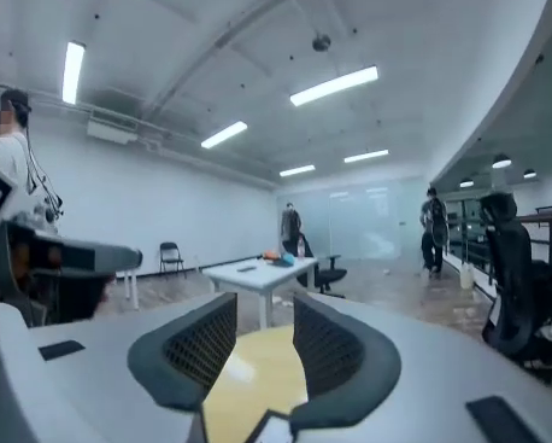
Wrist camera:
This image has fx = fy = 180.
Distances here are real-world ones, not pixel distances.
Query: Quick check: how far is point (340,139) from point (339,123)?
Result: 938 millimeters.
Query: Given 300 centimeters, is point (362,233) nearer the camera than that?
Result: No.
